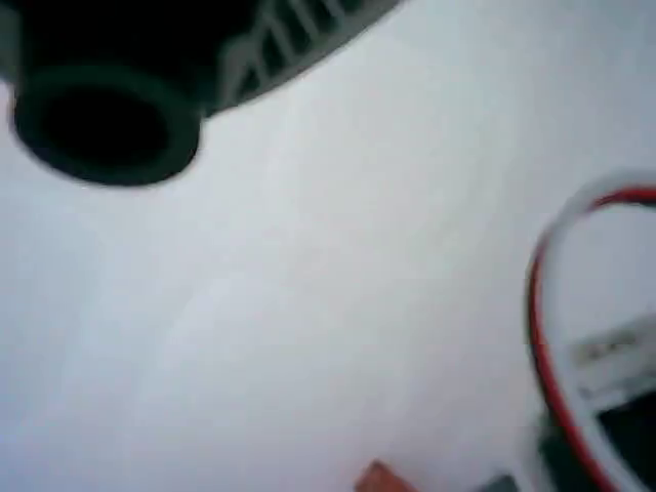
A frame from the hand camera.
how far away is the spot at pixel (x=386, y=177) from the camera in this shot About 252 millimeters.
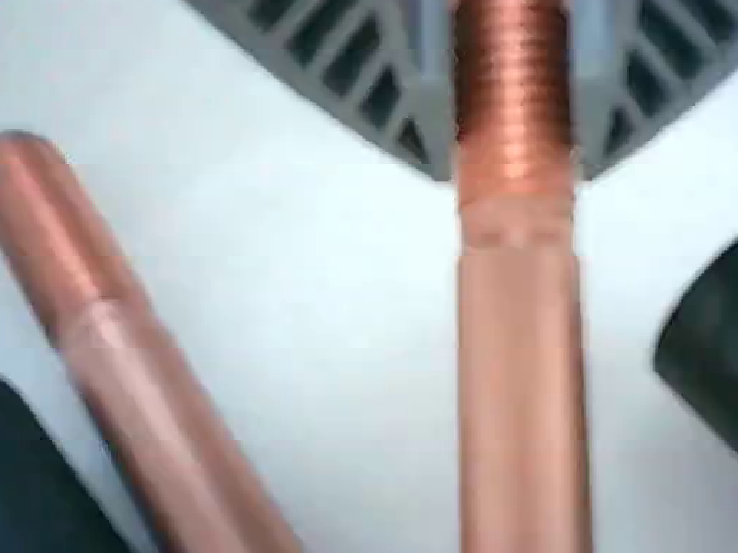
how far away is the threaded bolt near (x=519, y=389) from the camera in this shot About 80 millimeters.
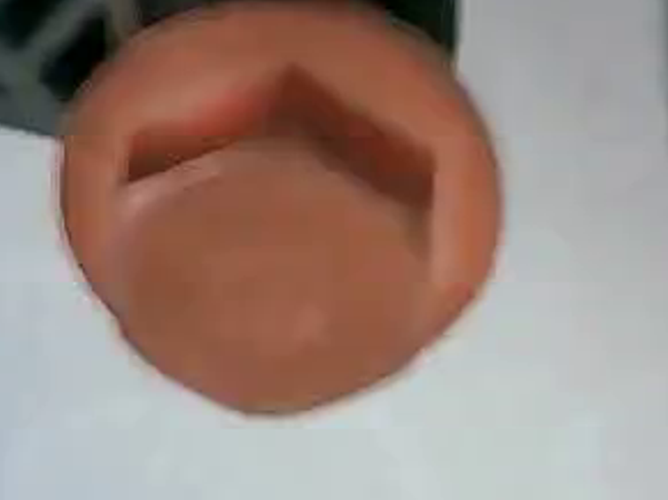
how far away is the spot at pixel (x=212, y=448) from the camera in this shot About 221 millimeters.
